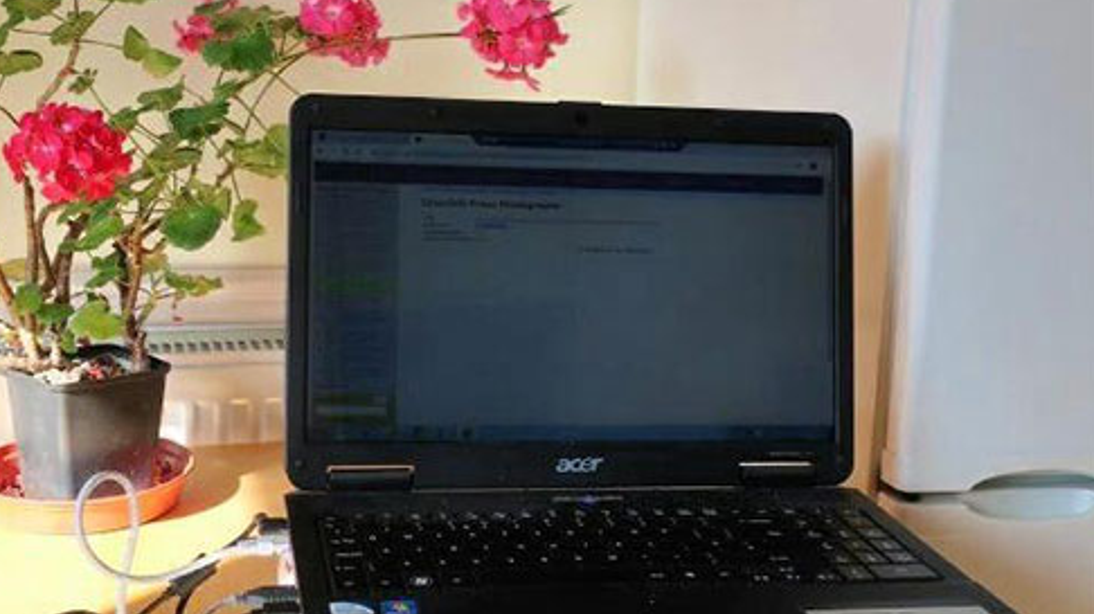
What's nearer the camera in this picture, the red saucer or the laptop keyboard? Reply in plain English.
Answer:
The laptop keyboard is in front.
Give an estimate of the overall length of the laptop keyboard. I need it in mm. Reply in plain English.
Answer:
About 336 mm, I think.
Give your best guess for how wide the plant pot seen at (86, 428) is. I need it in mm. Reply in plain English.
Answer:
My estimate is 100 mm.
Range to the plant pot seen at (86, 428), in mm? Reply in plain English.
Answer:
It's about 1235 mm away.
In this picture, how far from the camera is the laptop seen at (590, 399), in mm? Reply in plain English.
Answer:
It's about 1102 mm away.
